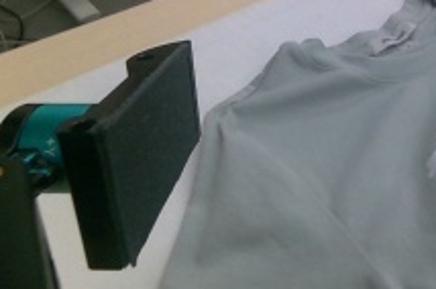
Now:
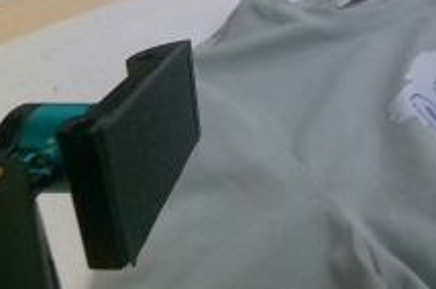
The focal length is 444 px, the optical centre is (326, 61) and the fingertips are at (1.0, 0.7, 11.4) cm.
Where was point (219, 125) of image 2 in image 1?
[258, 178]
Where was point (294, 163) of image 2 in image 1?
[333, 222]
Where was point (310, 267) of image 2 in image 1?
out of view
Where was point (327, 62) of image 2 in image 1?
[363, 112]
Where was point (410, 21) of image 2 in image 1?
out of view
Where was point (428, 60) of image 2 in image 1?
out of view
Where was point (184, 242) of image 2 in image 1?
out of view
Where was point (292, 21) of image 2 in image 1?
[329, 69]
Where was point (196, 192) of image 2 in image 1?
[237, 250]
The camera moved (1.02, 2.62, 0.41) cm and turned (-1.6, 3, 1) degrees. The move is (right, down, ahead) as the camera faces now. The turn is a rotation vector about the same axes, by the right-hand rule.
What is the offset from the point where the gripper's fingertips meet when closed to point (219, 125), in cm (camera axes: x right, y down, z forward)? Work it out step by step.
In image 1: (258, 178)
Lens distortion: small
With the camera's turn undone = (258, 178) rotated by (1.6, -3, -1) degrees = (237, 167)
Shift in y = 167 - 125 = 42 px
Pixels from centre = 167 - 61 = 106 px
Depth = (focal length * move down - pixels from centre * move ahead) / shift = (444 * 2.62 - 106 * 0.41) / 42 = (1163.28 - 43.46) / 42 = 1119.82 / 42 = 26.7 cm
Right of the camera = (x - centre x) * depth / focal length = (219 - 326) * 26.7 / 444 = -6.4 cm
Down from the camera = (y - centre y) * depth / focal length = (125 - 61) * 26.7 / 444 = 3.8 cm
From the fingertips = (right, down, depth) - fingertips = (-6.4, 3.8, 26.7) - (1.0, 0.7, 11.4) = (-7.4, 3.1, 15.3) cm
Is that point where the fingertips would close? no
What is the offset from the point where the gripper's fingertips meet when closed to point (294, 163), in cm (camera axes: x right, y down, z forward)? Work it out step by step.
In image 1: (333, 222)
Lens distortion: small
With the camera's turn undone = (333, 222) rotated by (1.6, -3, -1) degrees = (312, 208)
Shift in y = 208 - 163 = 45 px
Pixels from centre = 208 - 61 = 147 px
Depth = (focal length * move down - pixels from centre * move ahead) / shift = (444 * 2.62 - 147 * 0.41) / 45 = (1163.28 - 60.27) / 45 = 1103.01 / 45 = 24.5 cm
Right of the camera = (x - centre x) * depth / focal length = (294 - 326) * 24.5 / 444 = -1.8 cm
Down from the camera = (y - centre y) * depth / focal length = (163 - 61) * 24.5 / 444 = 5.6 cm
From the fingertips = (right, down, depth) - fingertips = (-1.8, 5.6, 24.5) - (1.0, 0.7, 11.4) = (-2.8, 4.9, 13.1) cm
Is that point where the fingertips would close? no
